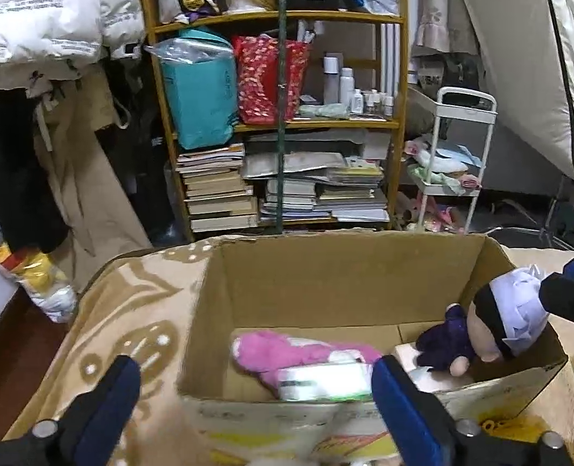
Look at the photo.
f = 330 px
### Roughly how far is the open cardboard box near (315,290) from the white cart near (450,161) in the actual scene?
~0.767 m

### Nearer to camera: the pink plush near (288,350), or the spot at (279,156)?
the pink plush near (288,350)

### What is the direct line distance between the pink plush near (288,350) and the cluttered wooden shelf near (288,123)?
~0.766 m

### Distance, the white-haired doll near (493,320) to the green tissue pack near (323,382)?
~0.116 m

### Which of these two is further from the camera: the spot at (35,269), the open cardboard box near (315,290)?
the spot at (35,269)

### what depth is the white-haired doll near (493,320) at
~0.176 m

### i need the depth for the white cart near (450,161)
~0.857 m

